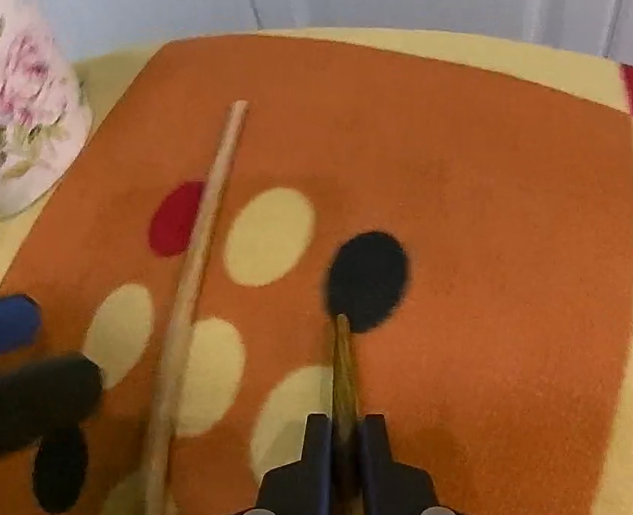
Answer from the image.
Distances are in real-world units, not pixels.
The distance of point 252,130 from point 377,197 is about seven centimetres.
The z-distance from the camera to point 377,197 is seventeen centimetres.
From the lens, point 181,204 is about eighteen centimetres away.
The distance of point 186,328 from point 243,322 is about two centimetres.
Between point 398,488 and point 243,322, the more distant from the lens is point 243,322.
